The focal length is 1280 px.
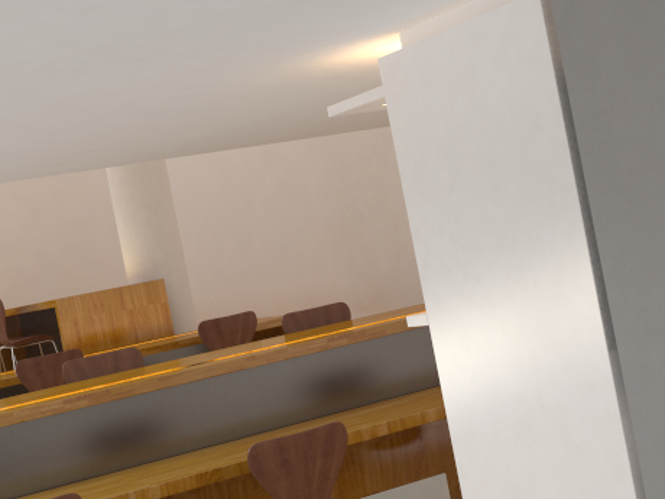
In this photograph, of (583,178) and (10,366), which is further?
(10,366)

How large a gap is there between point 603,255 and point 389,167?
25.0 feet

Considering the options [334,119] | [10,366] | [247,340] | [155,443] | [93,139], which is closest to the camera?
[93,139]

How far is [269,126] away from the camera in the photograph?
271cm

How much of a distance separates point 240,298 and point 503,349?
9736 millimetres

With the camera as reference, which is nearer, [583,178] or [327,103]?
[583,178]

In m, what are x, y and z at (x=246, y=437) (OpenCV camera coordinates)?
(-0.34, 0.74, 5.05)

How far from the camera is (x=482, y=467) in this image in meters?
1.77

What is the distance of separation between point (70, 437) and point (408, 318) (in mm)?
3093

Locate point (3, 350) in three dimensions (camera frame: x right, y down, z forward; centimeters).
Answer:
(-285, 88, 1093)

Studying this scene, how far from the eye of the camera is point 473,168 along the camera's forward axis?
168cm

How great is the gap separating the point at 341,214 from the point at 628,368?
8248mm

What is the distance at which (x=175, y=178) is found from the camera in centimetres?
1209

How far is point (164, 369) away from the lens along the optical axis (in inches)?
206

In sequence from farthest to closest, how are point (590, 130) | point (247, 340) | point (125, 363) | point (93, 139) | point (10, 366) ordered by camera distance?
point (10, 366)
point (247, 340)
point (125, 363)
point (93, 139)
point (590, 130)

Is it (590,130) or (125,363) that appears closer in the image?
(590,130)

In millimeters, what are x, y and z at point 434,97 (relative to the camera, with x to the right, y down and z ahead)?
(135, -202, 1729)

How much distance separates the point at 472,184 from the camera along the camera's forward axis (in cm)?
169

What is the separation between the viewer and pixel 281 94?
7.29 feet

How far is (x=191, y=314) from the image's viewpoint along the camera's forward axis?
29.4 feet

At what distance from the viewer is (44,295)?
1170 cm

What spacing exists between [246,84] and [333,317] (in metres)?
4.35

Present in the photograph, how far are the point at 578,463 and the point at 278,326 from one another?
6.33m
